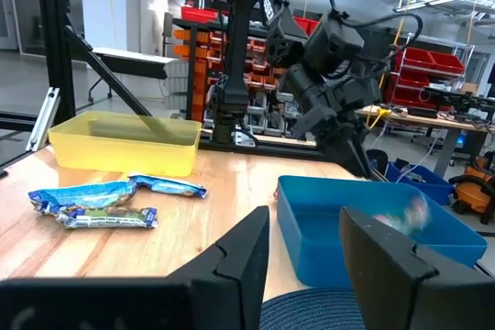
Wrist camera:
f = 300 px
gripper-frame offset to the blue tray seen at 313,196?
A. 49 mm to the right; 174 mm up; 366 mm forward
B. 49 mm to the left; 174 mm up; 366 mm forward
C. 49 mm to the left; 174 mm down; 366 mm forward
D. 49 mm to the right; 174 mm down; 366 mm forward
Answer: D
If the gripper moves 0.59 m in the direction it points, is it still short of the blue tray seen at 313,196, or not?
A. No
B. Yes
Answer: A
